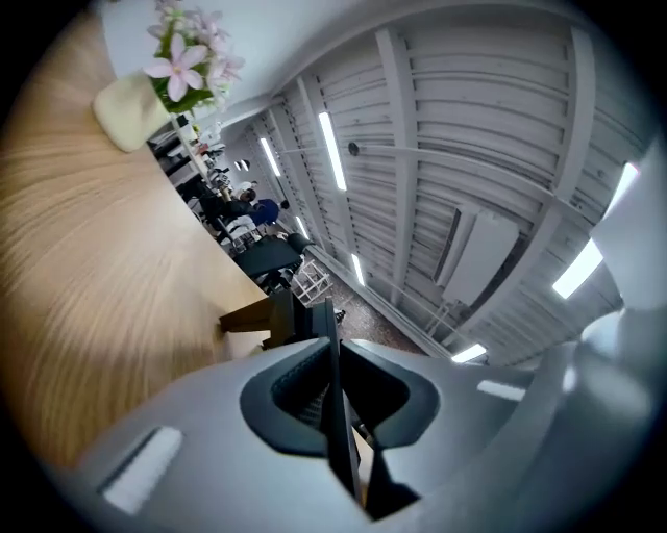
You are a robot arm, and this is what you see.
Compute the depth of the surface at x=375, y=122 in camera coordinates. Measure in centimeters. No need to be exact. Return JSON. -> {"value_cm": 176}
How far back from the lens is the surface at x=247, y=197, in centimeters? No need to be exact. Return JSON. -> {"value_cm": 216}
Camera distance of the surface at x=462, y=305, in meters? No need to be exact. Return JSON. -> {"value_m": 2.44}
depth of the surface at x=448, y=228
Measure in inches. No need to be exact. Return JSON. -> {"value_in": 77}
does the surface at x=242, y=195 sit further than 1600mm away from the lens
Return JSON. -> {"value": true}
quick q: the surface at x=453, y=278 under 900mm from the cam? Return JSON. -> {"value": false}
